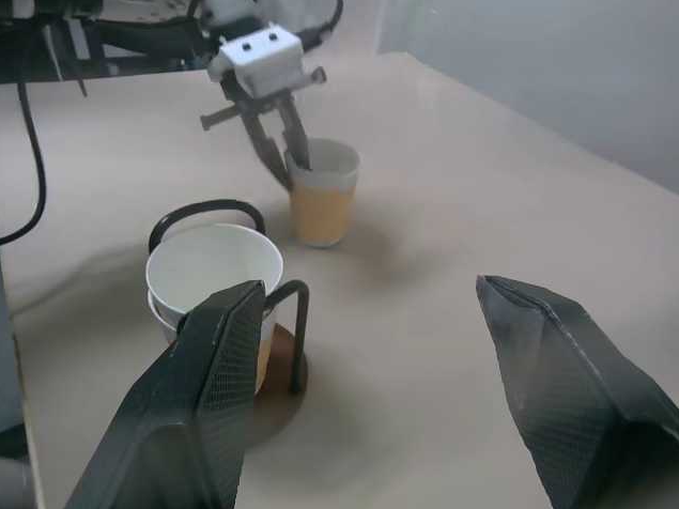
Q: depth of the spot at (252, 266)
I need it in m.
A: The camera is 0.256 m from the spot at (252, 266).
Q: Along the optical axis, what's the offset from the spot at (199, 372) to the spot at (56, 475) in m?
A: Approximately 0.181 m.
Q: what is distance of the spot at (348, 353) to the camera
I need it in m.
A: Around 0.330 m.
